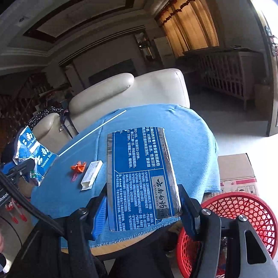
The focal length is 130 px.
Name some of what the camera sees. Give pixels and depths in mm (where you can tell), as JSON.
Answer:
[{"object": "cardboard box", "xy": [237, 169], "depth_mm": 399}, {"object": "flattened blue toothpaste box", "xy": [140, 177], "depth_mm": 101}, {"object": "small white carton", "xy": [91, 175], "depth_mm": 387}, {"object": "worktop", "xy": [187, 133], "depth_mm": 417}, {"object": "red mesh basket", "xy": [249, 215]}]

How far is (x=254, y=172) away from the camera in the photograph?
0.349 metres

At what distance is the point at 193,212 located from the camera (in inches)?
2.80

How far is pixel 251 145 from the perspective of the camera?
91.2 centimetres

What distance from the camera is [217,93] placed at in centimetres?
212.1

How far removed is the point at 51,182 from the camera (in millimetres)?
475

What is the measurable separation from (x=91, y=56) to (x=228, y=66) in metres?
4.267

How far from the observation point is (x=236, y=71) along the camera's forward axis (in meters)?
1.198

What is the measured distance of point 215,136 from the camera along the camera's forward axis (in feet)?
4.104

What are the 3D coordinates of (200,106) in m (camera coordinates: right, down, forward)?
(0.990, -0.539, 1.912)

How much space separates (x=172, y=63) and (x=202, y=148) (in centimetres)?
453.4

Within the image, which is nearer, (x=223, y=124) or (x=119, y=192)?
(x=119, y=192)

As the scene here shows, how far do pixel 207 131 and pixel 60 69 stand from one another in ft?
17.092

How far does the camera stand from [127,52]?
3.926 meters

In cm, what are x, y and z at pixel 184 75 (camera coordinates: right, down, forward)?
(89.1, -128.8, 231.3)

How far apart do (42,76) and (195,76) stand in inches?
194.31

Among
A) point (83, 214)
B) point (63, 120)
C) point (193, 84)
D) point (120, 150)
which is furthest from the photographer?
point (193, 84)

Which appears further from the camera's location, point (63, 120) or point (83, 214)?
point (63, 120)
